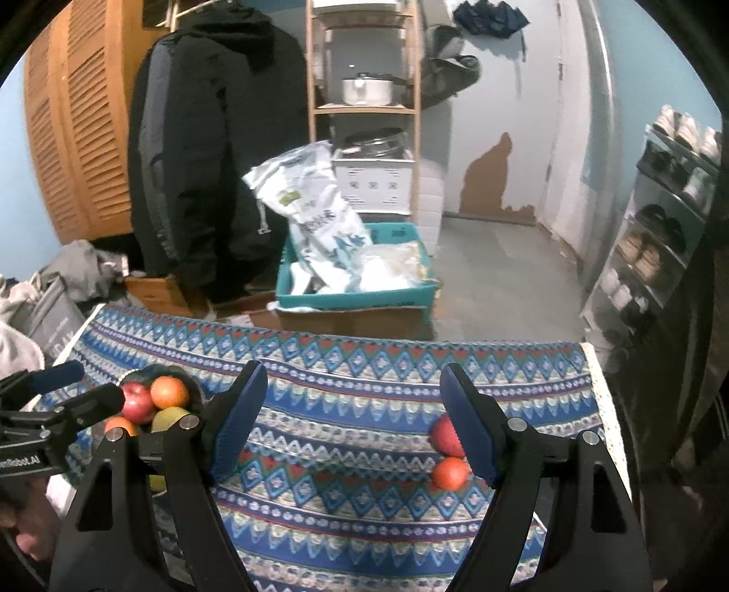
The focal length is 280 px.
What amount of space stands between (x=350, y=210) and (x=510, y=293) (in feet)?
2.69

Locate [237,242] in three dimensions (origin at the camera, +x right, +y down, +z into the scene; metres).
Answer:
(-0.313, -0.143, 0.711)

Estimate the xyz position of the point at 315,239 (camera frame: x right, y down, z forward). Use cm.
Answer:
(-8.1, -12.2, 60.8)

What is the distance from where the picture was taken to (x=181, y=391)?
1.144 feet

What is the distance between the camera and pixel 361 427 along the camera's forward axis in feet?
1.17

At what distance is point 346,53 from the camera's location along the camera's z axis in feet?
2.38

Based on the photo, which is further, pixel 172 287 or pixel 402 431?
pixel 172 287

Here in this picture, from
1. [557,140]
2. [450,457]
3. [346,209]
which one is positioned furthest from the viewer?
[557,140]

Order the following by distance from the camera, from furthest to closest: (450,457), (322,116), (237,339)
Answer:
(322,116)
(237,339)
(450,457)

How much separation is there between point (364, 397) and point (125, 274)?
3.570 ft

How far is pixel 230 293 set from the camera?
0.91 meters

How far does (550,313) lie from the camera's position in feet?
3.23

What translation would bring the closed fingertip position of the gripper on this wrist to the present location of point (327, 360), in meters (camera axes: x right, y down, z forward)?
(-0.040, 0.065, 0.296)

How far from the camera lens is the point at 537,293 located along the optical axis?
3.552 feet

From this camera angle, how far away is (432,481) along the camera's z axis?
293mm

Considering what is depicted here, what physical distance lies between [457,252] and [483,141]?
68.6cm

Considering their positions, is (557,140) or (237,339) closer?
(237,339)

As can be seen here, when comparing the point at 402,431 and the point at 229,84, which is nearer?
the point at 402,431

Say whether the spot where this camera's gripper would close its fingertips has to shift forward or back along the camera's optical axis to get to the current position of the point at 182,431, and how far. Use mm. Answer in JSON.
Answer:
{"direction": "back", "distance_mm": 62}

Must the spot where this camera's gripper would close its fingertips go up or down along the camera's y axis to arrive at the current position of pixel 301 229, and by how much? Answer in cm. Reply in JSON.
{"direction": "up", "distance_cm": 17.9}

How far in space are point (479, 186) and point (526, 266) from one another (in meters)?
0.57

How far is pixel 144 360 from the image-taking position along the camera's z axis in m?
0.44

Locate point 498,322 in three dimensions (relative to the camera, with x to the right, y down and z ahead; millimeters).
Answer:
(559, 105, 970)

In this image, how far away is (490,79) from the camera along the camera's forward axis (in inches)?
40.49

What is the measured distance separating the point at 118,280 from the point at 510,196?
2.11 m

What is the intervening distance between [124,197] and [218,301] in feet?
1.63

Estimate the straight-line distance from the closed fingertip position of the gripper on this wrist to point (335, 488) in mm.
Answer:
261
